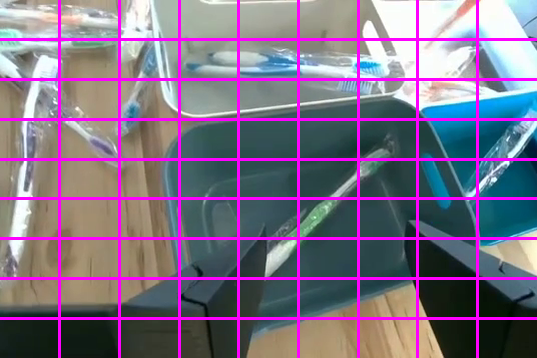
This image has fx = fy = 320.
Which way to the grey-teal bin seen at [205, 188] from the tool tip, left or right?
left

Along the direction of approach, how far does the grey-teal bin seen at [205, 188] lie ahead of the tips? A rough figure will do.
about 15 centimeters

